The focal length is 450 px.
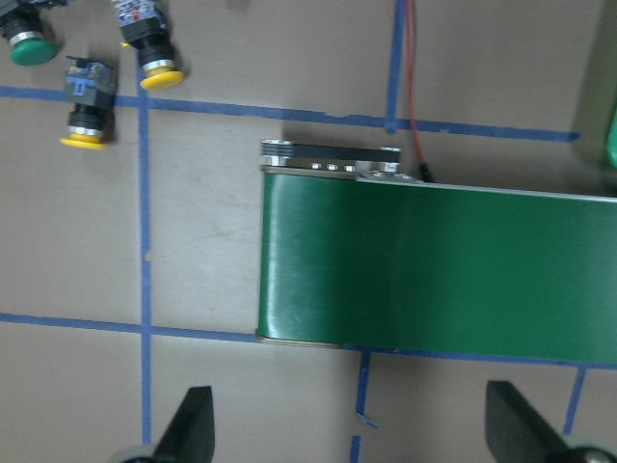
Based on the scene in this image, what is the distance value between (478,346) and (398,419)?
0.155 metres

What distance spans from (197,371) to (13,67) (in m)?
0.359

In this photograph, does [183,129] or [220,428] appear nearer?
[183,129]

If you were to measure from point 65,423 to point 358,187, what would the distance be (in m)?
0.437

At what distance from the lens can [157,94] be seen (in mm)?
430

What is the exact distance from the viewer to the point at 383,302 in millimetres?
398

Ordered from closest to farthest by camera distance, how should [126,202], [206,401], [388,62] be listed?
[206,401], [388,62], [126,202]

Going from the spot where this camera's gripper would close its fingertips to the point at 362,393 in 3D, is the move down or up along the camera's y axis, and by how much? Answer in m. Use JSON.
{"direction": "down", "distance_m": 0.121}

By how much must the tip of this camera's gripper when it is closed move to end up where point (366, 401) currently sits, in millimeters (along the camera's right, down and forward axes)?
(50, 132, 343)

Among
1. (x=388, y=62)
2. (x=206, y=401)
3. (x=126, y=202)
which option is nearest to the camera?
(x=206, y=401)

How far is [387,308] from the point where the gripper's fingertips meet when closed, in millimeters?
246

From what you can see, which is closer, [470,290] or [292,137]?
[470,290]

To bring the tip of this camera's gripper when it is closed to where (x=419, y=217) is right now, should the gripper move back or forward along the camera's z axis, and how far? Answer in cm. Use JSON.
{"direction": "forward", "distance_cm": 22.1}

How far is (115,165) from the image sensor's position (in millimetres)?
446

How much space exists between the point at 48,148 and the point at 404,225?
1.162 feet

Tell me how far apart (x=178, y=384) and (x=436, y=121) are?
0.392 meters

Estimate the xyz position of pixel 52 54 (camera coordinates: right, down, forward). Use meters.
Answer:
(-0.242, -0.167, 0.417)

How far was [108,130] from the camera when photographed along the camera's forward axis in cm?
43.9

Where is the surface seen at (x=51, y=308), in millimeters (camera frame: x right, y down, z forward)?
(-280, 81, 481)

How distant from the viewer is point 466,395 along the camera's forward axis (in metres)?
0.500

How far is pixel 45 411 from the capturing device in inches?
20.10

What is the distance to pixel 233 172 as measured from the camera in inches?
17.53

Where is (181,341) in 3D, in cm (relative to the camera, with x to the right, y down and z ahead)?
(-14.1, 11.9, 48.8)

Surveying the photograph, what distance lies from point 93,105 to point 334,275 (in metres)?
0.263

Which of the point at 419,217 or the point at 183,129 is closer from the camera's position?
the point at 419,217

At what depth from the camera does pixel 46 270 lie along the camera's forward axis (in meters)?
0.471

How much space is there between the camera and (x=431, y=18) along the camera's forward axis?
41.1cm
